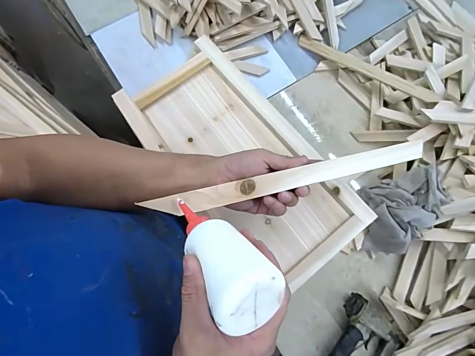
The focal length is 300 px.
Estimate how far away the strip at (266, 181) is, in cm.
41.1
